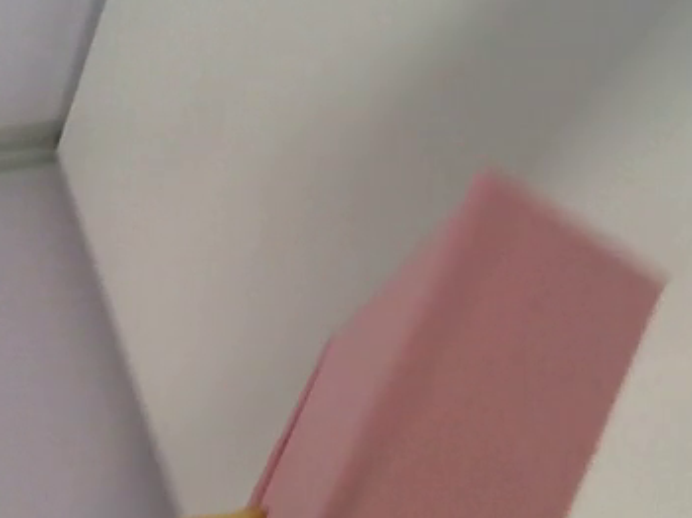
Depth reading at the spot at column 149, row 204?
(a) 0.476 m
(b) 0.685 m

(b)

Out of the spot at column 275, row 149 and the spot at column 111, row 333, which is closer in?
(a) the spot at column 275, row 149
(b) the spot at column 111, row 333

(a)

nearer the camera? the spot at column 143, row 424 or the spot at column 376, row 72
(a) the spot at column 376, row 72
(b) the spot at column 143, row 424

(a)

From where this photo was taken, how far away is the spot at column 180, row 216?
(a) 0.074 m
(b) 0.631 m
(c) 0.308 m
(d) 0.151 m

(b)

The spot at column 437, row 129 is how far from the camera?
(a) 0.169 m
(b) 0.358 m

(b)

